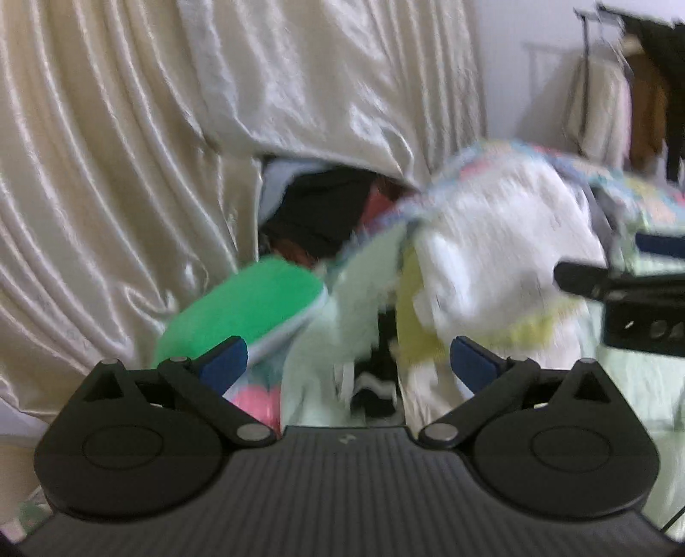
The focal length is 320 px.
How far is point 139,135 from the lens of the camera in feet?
1.618

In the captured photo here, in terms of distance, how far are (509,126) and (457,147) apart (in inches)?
16.60

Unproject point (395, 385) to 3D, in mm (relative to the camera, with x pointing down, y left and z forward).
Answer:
(138, -61, 385)

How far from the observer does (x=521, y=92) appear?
1297 mm

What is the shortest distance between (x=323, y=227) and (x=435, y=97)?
91.3cm

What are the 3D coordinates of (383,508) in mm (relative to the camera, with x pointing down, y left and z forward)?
(39, -6, 44)

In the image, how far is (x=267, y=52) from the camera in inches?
21.90

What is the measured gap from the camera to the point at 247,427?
0.064m

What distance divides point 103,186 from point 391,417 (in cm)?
65.1

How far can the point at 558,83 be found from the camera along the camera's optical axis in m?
1.115

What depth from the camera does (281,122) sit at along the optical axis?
2.102ft

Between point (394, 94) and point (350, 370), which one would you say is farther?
point (394, 94)

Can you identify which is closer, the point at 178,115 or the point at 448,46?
the point at 178,115

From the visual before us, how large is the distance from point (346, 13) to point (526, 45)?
1111 millimetres

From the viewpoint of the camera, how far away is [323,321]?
517 millimetres

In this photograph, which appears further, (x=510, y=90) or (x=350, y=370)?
(x=510, y=90)

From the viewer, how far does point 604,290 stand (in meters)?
0.136

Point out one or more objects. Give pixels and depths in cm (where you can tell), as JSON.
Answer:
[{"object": "pale green blanket", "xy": [364, 279]}, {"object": "clothes rack", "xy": [586, 75], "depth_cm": 83.2}, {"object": "green cushion", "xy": [253, 309], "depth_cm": 53.7}]
